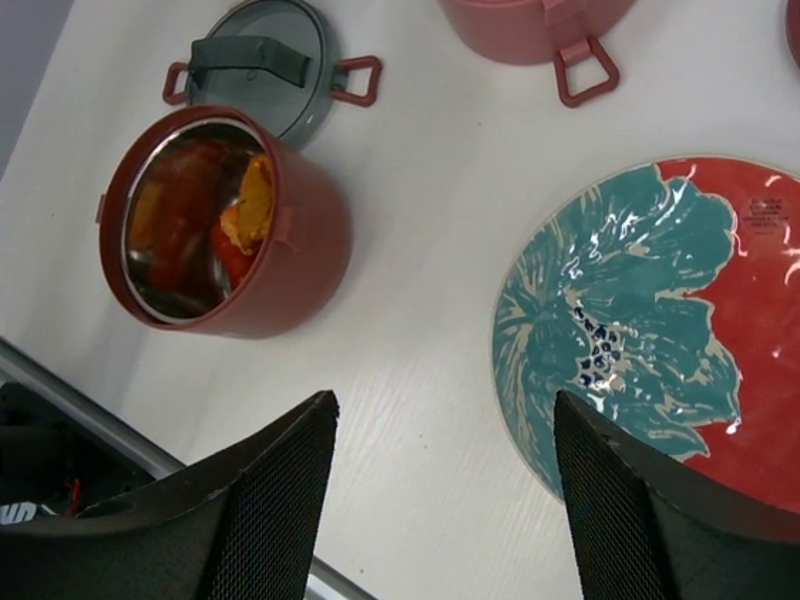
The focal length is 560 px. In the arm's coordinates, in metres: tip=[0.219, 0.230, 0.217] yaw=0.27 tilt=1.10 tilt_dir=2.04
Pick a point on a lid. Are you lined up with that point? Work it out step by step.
Lid: pixel (264, 63)
Spot straight below the gripper: (566, 416)
Gap right in the image ~ -0.199 m
Gap up in the image ~ 0.252 m
Image right, in the arm's axes = (cos(yaw), sin(yaw)) = (cos(0.27), sin(0.27)) = (0.964, 0.267)
Image up, in the arm's axes = (-sin(yaw), cos(yaw)) = (-0.267, 0.964)
Move = gap right * image right + gap up * image up = -0.199 * (0.964, 0.267) + 0.252 * (-0.267, 0.964) = (-0.259, 0.190) m
Goal = tip + move = (0.219, 0.230) + (-0.259, 0.190) = (-0.040, 0.420) m
Length of the move = sqrt((-0.259)**2 + 0.190**2) = 0.321 m
Lined up (within 0.02 m)? 0.321 >= 0.02, so no
